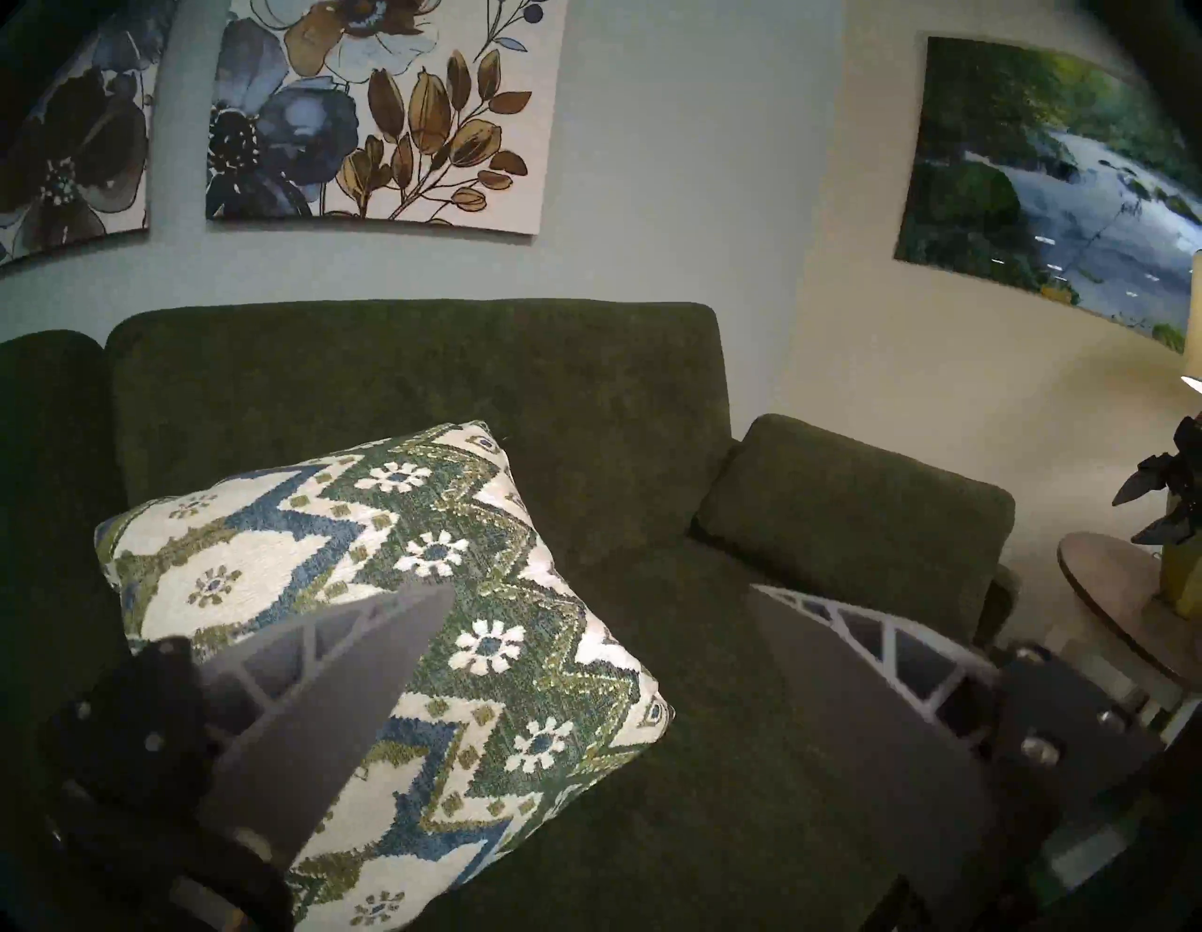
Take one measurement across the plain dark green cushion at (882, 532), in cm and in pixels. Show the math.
Physical size ≈ 46.4 cm
Opposite edges: (719, 477), (994, 570)
Size in the image = √((994 - 719)² + (570 - 477)²) = 290 px
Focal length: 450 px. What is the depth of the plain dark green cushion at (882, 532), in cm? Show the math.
Depth = focal length · physical size / size in the image = 450 · 46.4 / 290 = 72.0 cm
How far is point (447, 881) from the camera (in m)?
0.266
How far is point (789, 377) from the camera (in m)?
1.835
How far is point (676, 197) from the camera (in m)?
1.152
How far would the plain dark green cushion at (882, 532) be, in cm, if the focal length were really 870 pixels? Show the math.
Depth = focal length · physical size / size in the image = 870 · 46.4 / 290 = 139.2 cm
